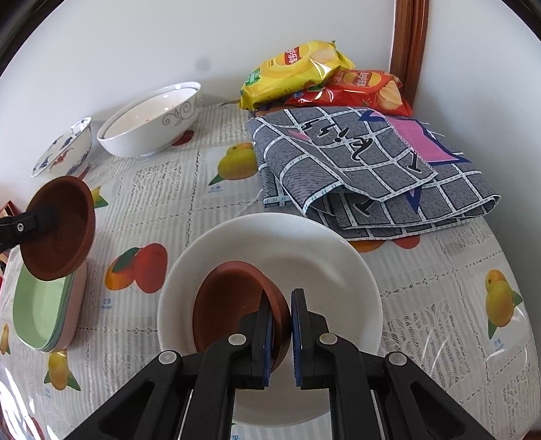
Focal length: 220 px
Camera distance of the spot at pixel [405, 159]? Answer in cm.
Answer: 21.4 centimeters
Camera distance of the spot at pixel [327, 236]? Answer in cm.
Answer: 13.2 centimeters
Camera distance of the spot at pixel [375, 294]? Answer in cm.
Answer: 10.6 centimeters
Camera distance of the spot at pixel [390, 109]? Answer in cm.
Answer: 27.1 centimeters
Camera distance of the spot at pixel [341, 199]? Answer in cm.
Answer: 19.2 centimeters
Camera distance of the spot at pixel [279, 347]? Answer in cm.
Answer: 9.1 centimeters
